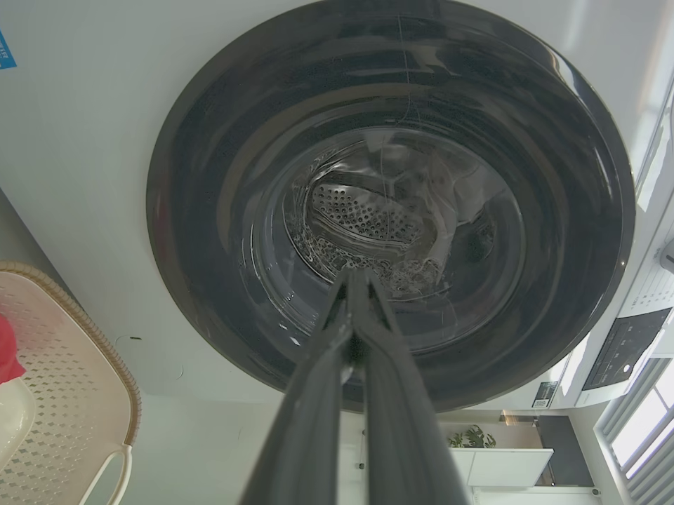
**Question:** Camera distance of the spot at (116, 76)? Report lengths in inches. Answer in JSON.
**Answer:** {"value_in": 13.1}

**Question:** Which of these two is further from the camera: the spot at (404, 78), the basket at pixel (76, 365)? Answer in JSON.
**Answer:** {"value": "basket at pixel (76, 365)"}

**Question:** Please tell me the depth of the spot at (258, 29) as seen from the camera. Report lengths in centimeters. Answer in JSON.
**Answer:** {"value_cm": 28.2}

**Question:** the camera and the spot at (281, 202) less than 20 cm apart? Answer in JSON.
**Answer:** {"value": false}

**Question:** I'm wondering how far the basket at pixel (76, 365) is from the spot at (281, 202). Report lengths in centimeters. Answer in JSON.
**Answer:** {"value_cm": 34.3}

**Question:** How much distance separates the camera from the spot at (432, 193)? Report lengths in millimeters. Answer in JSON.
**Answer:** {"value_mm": 374}

